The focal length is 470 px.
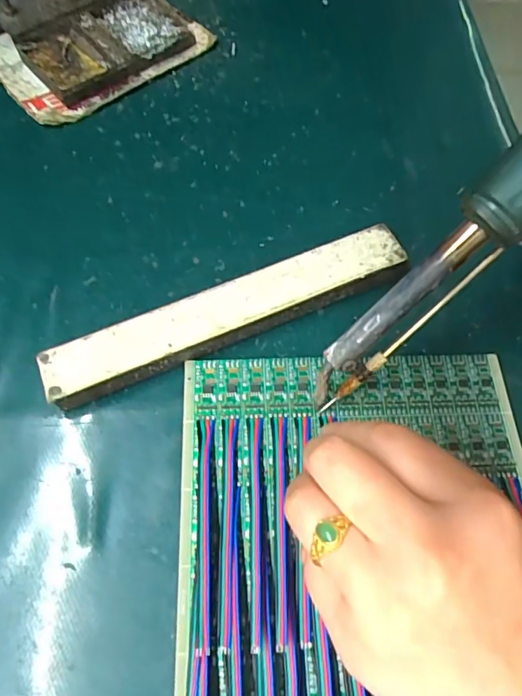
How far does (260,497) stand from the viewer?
0.221 metres

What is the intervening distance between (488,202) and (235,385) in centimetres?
14.0

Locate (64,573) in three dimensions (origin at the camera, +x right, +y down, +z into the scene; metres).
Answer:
(-0.086, 0.098, 0.206)

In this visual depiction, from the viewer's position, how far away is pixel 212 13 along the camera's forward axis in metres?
0.377

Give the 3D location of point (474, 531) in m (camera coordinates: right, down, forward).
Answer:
(0.064, 0.055, 0.141)

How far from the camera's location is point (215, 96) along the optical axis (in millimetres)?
344

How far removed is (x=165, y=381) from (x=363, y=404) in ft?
0.338

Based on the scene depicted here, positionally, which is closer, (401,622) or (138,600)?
(401,622)

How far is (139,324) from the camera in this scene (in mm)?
240

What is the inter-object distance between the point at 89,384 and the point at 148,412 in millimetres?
32

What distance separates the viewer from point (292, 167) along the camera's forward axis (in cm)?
31.8

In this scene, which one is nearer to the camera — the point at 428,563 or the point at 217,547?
the point at 428,563

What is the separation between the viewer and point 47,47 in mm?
338

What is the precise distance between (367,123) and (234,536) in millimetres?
292

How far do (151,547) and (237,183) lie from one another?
223 mm

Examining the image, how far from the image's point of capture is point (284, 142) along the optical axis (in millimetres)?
326

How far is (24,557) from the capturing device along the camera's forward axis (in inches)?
8.18

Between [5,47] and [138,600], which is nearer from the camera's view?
[138,600]

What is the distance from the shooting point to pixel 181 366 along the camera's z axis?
0.820 feet

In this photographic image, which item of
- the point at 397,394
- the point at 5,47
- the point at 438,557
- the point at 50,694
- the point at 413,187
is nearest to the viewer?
the point at 438,557

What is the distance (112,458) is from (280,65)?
313 mm

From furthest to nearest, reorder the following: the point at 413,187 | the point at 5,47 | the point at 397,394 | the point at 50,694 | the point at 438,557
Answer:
the point at 5,47, the point at 413,187, the point at 397,394, the point at 50,694, the point at 438,557

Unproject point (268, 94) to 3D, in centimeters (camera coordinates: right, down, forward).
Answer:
(0.5, -18.4, 34.3)
